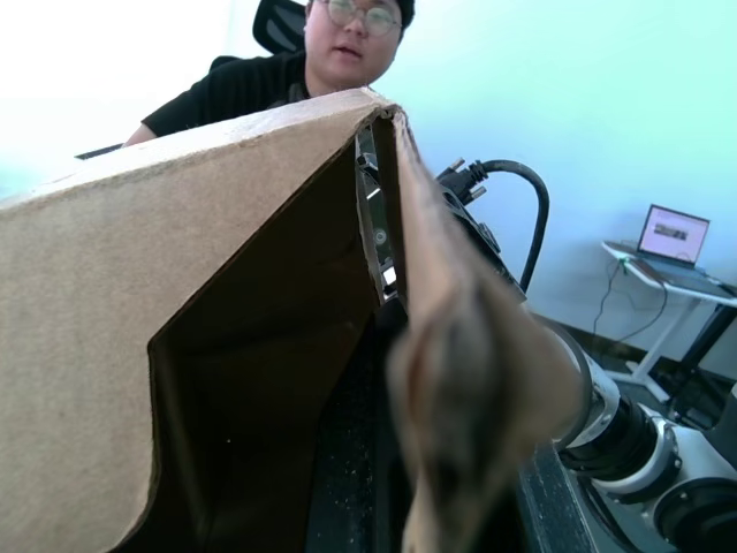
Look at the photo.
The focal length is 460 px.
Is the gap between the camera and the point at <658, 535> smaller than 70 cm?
yes

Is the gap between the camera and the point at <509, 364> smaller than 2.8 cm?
no

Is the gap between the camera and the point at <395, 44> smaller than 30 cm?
no

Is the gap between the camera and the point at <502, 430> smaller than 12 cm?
yes

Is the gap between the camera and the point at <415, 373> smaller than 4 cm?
no

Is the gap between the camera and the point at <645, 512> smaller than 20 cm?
no

